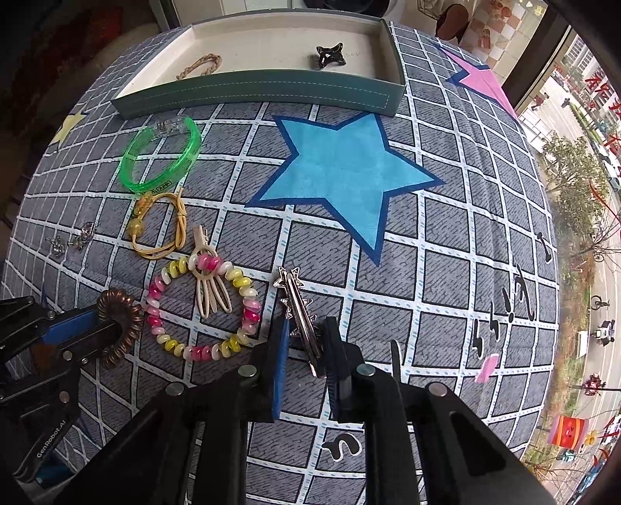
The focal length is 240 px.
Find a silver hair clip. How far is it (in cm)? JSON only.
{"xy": [296, 305], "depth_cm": 12.7}
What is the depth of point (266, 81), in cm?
14.7
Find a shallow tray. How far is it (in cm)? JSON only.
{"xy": [259, 63], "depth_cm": 18.3}
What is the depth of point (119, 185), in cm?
15.7
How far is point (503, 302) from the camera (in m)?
0.13
